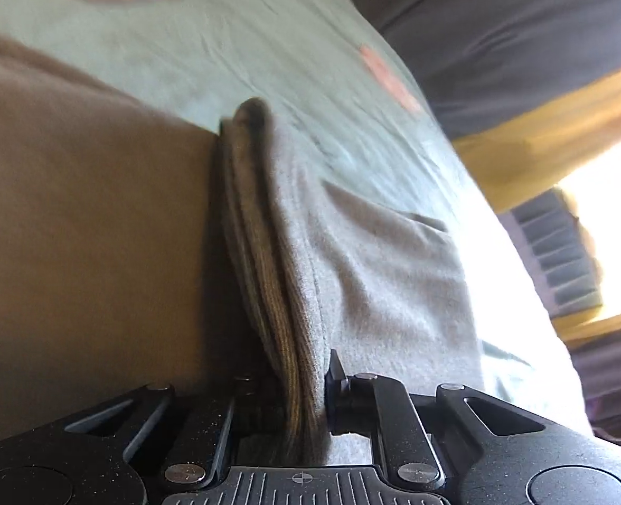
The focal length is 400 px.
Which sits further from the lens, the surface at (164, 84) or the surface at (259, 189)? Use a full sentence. In this photo, of the surface at (259, 189) and the surface at (164, 84), the more distant one is the surface at (164, 84).
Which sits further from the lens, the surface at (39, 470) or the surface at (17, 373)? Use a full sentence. In this photo, of the surface at (17, 373) and the surface at (39, 470), the more distant one is the surface at (17, 373).
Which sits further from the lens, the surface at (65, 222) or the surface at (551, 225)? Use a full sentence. In this photo, of the surface at (551, 225) and the surface at (65, 222), the more distant one is the surface at (551, 225).
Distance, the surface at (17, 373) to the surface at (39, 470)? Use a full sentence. The direct distance between the surface at (17, 373) and the surface at (39, 470) works out to 9.8 centimeters.
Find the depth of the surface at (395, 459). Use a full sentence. From the lens, the surface at (395, 459) is about 6.5 centimeters away.
